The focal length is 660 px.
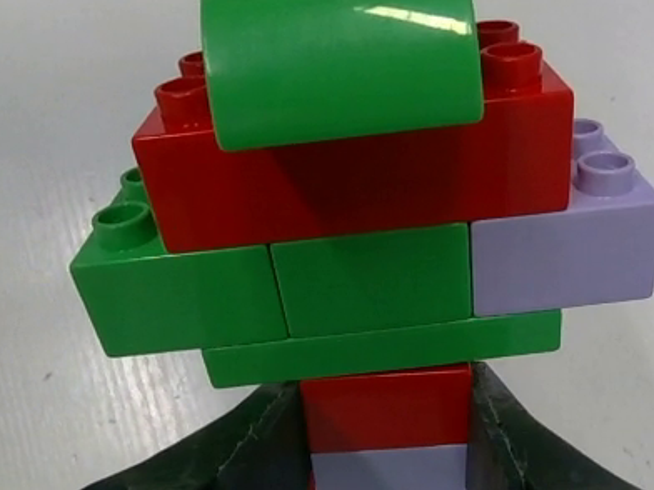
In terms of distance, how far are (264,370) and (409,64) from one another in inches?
2.40

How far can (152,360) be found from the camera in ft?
0.924

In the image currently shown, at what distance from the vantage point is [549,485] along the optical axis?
0.073 metres

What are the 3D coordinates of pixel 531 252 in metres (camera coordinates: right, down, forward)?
(0.032, 0.001, 0.101)

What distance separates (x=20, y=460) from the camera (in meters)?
0.274

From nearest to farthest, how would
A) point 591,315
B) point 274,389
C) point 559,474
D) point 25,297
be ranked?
point 559,474, point 274,389, point 591,315, point 25,297

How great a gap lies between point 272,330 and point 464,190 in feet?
0.131

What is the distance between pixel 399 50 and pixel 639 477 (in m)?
0.244

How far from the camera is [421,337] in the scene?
111 mm

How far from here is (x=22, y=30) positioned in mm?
330

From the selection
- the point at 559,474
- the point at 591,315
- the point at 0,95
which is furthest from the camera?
the point at 0,95

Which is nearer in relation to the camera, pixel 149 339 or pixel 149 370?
pixel 149 339

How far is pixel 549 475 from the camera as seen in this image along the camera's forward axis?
0.254ft

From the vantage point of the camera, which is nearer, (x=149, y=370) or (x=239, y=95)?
(x=239, y=95)

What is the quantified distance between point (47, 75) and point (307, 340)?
26.0cm

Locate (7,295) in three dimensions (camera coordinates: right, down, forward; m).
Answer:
(-0.134, 0.022, 0.294)

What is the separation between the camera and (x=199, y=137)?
0.097m

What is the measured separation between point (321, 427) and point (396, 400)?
0.053ft

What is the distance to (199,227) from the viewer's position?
104 mm

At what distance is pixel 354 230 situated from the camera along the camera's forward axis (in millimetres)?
102

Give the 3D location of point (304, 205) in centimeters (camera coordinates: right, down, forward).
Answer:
(-0.3, -0.6, 10.0)

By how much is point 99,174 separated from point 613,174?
25.5 centimetres
